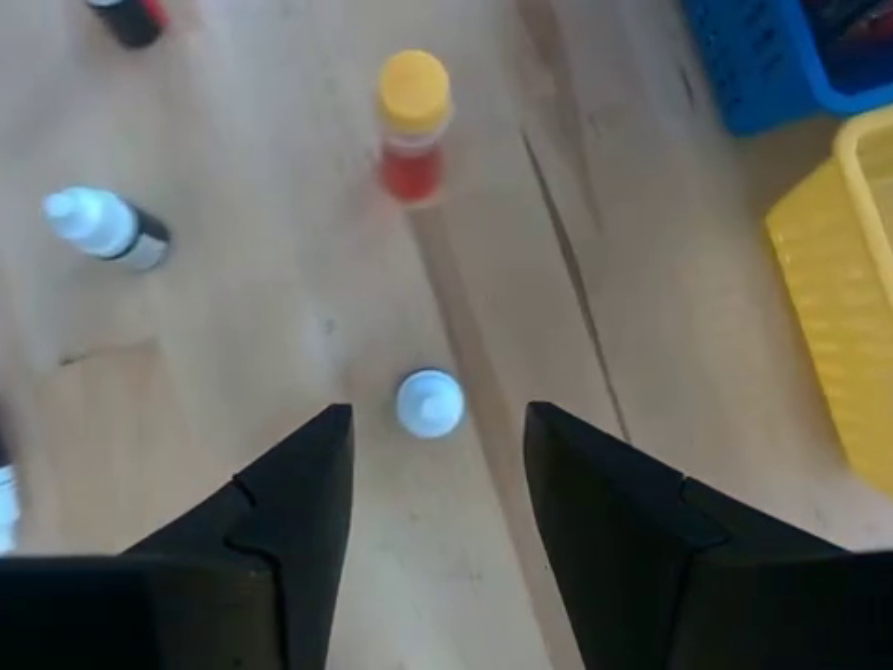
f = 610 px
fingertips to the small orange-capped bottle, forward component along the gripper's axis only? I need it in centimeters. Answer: 4.9cm
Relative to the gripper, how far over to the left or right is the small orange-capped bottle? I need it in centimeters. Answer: 0.7cm to the left
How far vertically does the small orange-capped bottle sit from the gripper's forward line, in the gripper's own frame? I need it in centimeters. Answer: 6.0cm up
